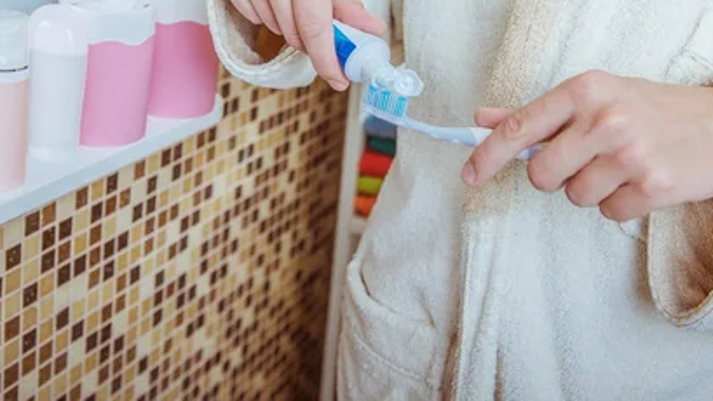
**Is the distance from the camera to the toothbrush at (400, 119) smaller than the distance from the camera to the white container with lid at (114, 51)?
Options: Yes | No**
Yes

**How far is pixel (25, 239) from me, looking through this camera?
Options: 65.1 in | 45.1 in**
45.1 in

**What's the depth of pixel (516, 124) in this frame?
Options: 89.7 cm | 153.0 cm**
89.7 cm

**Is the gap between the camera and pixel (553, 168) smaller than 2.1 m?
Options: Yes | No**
Yes

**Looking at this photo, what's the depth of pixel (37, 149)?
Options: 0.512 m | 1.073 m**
1.073 m

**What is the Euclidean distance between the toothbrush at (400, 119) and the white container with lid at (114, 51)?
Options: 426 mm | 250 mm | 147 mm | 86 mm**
250 mm

